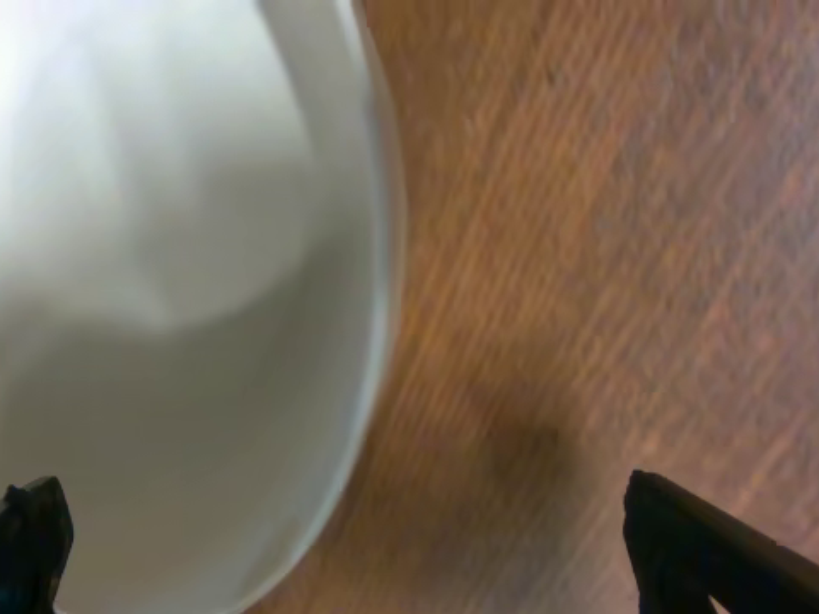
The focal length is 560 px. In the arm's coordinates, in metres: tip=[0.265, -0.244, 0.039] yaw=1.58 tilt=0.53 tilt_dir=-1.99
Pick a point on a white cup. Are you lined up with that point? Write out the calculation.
White cup: at (98, 171)
Where the gripper would land: (431, 405)
Error right in the picture ≈ -0.111 m
Error up in the picture ≈ 0.058 m
Picture right, in the arm's axes = (cos(yaw), sin(yaw)) = (cos(1.58), sin(1.58)) = (-0.009, 1.000)
Picture up, in the arm's axes = (-sin(yaw), cos(yaw)) = (-1.000, -0.009)
Move = error right * picture right + error up * picture up = -0.111 * (-0.009, 1.000) + 0.058 * (-1.000, -0.009) = (-0.057, -0.112) m
New position = tip + move = (0.265, -0.244) + (-0.057, -0.112) = (0.208, -0.356) m
Length of the move = sqrt((-0.057)^2 + (-0.112)^2) = 0.126 m
Lined up (within 0.02 m)? 0.126 >= 0.02, so no
